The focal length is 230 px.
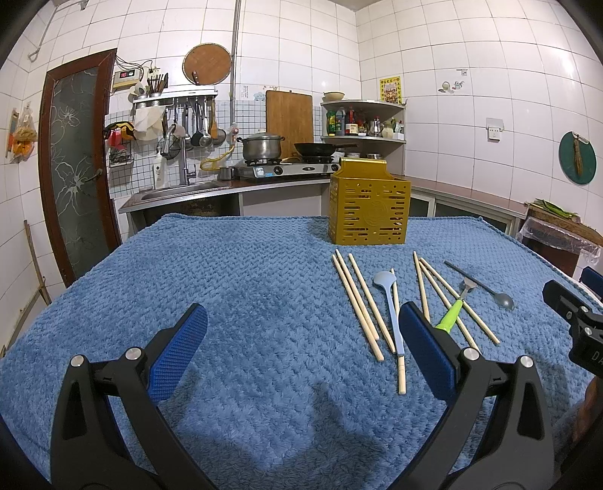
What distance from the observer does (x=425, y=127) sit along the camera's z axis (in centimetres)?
155.7

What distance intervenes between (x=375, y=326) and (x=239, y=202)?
1.028m

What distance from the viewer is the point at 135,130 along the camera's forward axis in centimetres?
100.7

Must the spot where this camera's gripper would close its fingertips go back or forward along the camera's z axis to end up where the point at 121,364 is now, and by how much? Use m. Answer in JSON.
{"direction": "back", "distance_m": 0.079}

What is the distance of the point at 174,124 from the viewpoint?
1076 mm

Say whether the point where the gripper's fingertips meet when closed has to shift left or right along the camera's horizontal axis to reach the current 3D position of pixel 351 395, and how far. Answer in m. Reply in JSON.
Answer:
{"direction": "right", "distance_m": 0.040}

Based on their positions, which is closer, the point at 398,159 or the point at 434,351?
the point at 434,351

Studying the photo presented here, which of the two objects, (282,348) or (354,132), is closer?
(282,348)

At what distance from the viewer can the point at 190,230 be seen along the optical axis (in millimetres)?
520

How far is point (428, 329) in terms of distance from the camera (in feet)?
0.256

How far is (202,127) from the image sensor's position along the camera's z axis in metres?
1.313

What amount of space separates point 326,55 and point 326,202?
1508 mm

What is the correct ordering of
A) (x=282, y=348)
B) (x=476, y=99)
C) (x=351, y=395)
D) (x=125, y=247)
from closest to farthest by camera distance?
1. (x=351, y=395)
2. (x=282, y=348)
3. (x=125, y=247)
4. (x=476, y=99)

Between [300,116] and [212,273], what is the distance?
1768 millimetres

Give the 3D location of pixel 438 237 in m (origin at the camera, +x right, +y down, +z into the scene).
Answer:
(0.324, -0.006, 0.485)

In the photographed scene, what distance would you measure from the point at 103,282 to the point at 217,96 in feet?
5.055

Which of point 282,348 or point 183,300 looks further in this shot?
point 183,300

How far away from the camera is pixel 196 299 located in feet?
0.890

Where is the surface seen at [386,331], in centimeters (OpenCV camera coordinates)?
(8.8, 9.4, 21.6)

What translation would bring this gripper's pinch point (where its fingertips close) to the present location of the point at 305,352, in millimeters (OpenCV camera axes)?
(4, 71, 72)

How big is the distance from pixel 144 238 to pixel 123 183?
118.1 cm

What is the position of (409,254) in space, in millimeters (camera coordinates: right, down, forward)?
(199, 27, 399)

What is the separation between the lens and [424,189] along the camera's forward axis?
3.877 ft

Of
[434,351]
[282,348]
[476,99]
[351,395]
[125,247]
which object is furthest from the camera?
[476,99]

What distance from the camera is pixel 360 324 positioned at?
23.6cm

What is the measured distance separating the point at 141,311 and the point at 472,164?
193.2cm

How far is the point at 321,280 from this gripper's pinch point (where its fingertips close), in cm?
19.5
